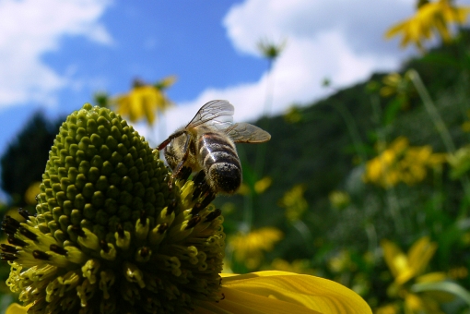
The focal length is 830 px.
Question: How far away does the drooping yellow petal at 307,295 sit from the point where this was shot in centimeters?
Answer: 9

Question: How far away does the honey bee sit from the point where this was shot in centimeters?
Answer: 10

